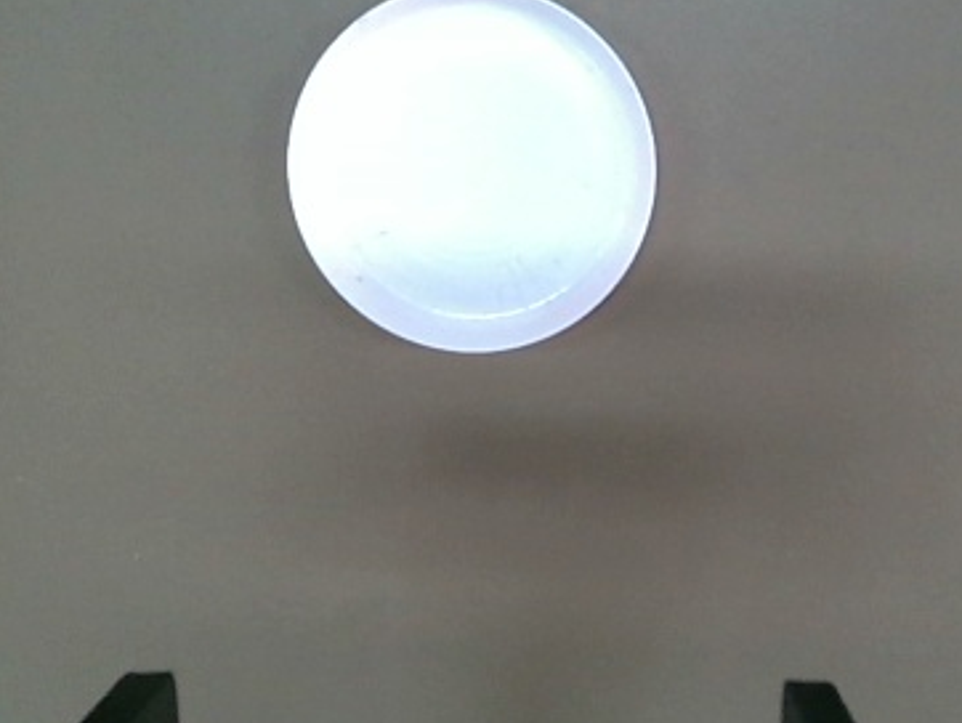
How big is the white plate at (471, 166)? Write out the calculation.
Actual span ~ 18.4 cm
Edge pixels: (340, 36), (602, 297)
Apparent span = sqrt((602 - 340)**2 + (297 - 36)**2) = 370 px
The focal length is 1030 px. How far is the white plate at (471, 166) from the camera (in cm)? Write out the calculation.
Depth = focal length * actual span / apparent span = 1030 * 18.4 / 370 = 51.2 cm
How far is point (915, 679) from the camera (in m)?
0.60
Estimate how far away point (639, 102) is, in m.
0.51
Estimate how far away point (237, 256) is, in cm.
54.7
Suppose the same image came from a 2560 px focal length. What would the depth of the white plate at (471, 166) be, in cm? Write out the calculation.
Depth = focal length * actual span / apparent span = 2560 * 18.4 / 370 = 127.3 cm
